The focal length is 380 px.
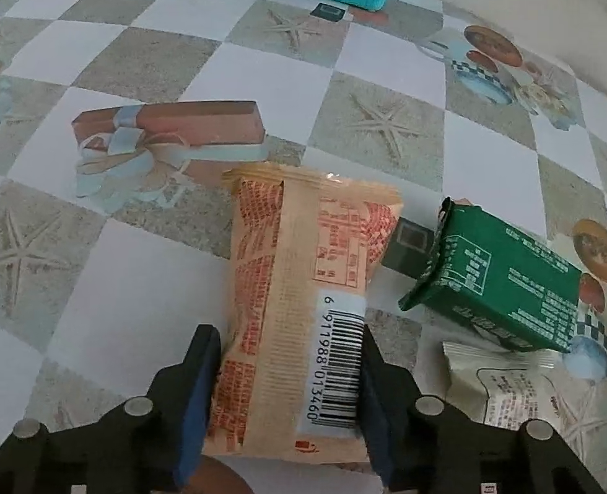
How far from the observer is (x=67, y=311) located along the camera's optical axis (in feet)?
0.40

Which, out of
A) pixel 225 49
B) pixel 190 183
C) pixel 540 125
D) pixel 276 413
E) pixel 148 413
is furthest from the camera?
pixel 540 125

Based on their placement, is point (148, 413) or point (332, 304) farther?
point (332, 304)

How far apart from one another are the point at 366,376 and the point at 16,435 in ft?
0.28

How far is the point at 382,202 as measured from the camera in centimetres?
13.1

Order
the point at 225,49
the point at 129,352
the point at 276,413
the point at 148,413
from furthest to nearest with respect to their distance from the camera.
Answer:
the point at 225,49, the point at 129,352, the point at 276,413, the point at 148,413

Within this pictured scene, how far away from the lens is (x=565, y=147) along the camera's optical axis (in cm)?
21.0

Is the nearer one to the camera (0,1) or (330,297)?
(330,297)

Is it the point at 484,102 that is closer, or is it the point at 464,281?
the point at 464,281

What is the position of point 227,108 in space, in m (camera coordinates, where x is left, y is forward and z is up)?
(0.036, 0.172, 0.067)

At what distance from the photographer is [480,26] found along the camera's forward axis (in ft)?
0.83

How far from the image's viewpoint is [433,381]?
0.443 feet

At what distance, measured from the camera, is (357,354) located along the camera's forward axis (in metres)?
0.10

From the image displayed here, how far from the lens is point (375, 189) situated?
131 millimetres

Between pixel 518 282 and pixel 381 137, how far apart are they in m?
0.10

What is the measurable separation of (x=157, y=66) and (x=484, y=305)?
7.63 inches

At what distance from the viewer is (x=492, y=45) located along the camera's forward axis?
0.801 feet

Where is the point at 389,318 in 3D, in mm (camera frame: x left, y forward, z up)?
(-33, 143, -27)

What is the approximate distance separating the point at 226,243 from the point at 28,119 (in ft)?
0.43

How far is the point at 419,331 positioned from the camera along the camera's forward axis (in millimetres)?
142

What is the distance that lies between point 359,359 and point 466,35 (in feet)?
0.87

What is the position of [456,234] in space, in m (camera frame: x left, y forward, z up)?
(-0.057, 0.134, 0.004)

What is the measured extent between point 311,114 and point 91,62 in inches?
5.18
